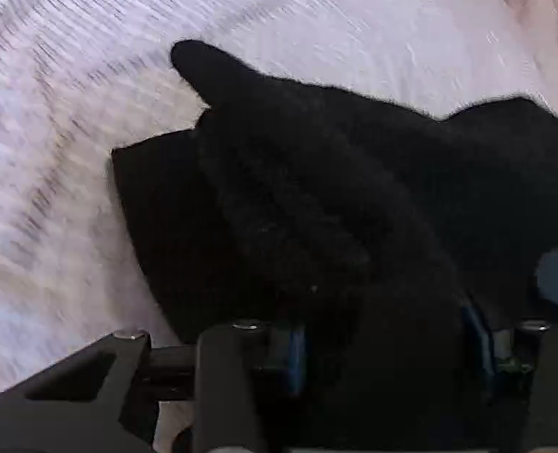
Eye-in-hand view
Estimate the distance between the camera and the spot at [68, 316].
around 203 mm
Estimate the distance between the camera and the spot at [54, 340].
around 193 mm
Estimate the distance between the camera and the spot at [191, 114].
around 312 mm
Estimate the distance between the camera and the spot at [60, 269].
around 214 mm
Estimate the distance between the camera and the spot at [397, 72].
around 488 mm
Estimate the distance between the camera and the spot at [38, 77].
around 254 mm
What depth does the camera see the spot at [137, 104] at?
around 292 mm
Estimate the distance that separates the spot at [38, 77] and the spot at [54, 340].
around 137 mm
